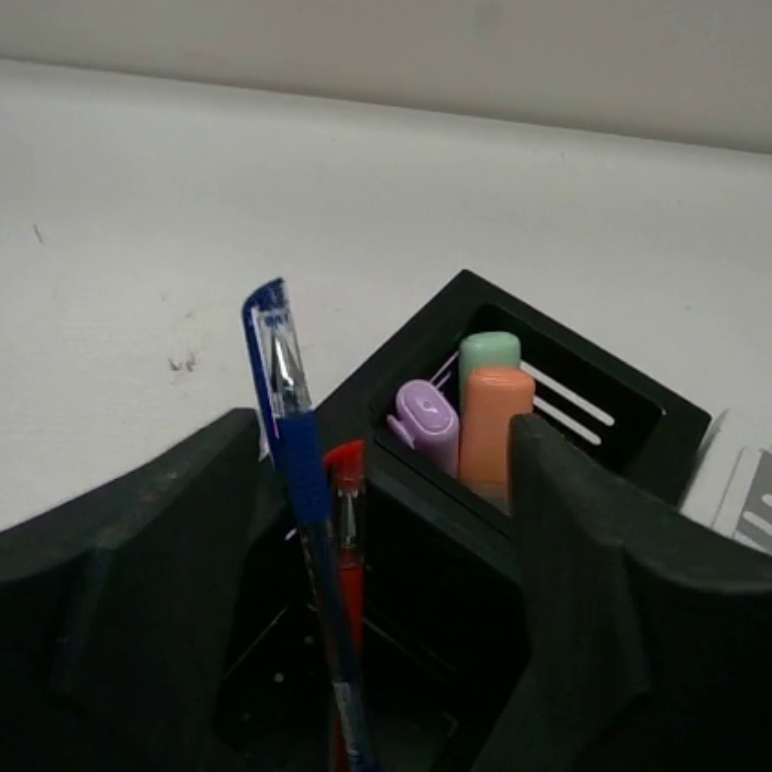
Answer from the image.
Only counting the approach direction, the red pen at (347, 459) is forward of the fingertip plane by 2 cm.
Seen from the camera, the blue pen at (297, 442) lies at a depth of 16 cm.
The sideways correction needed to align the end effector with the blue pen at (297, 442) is 2 cm to the left.
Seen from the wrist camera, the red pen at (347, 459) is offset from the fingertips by 1 cm to the left.
